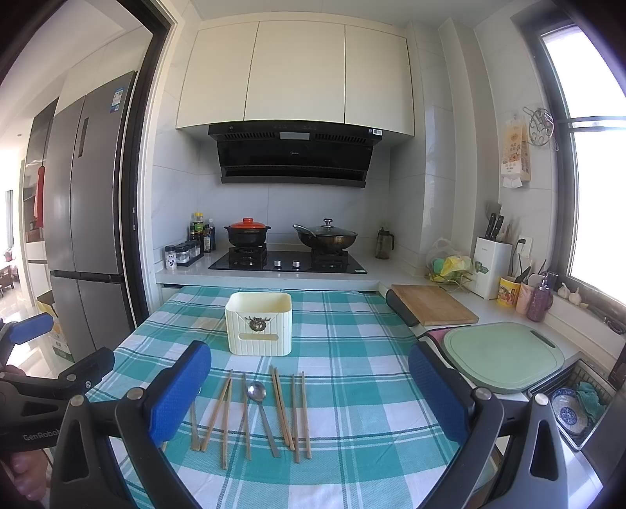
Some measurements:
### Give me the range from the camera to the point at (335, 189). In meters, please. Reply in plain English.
Relative to the camera, the point at (335, 189) sits at a depth of 1.463 meters.

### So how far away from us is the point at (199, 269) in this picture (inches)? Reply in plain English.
Looking through the camera, the point at (199, 269) is about 41.7 inches away.

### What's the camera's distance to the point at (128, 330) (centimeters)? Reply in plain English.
The point at (128, 330) has a depth from the camera of 97.0 centimeters.

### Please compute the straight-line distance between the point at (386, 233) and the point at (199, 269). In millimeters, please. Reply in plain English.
distance from the point at (386, 233) to the point at (199, 269) is roughly 1072 millimeters

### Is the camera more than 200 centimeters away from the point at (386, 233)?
no

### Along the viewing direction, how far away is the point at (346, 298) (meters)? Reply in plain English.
The depth of the point at (346, 298) is 0.952 meters.

